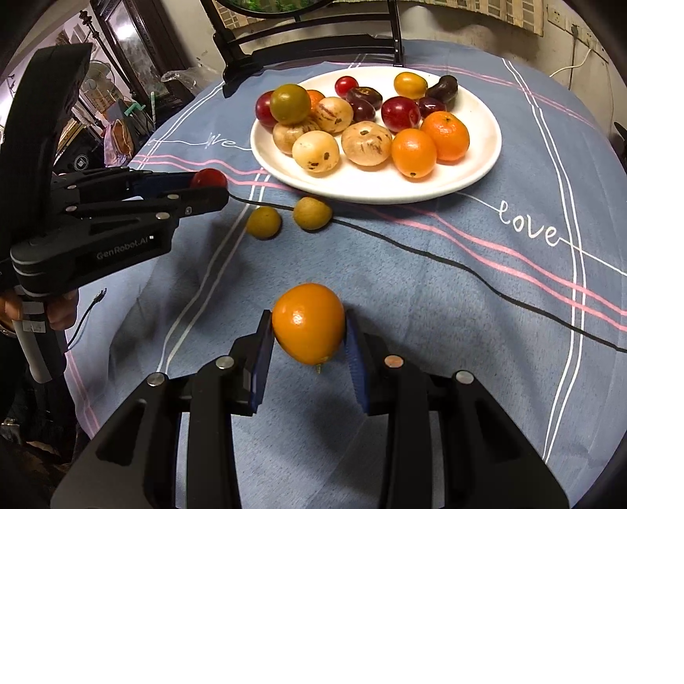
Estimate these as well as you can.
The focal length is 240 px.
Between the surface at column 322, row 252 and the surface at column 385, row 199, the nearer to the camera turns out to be the surface at column 385, row 199.
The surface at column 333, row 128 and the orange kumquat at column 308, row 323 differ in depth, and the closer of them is the orange kumquat at column 308, row 323.
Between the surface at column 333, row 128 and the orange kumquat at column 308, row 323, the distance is 19.2 centimeters.
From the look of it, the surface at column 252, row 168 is 24.1 centimeters from the camera.
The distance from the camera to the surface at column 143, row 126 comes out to 139.8 centimeters.
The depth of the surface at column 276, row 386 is 14.1 centimeters.
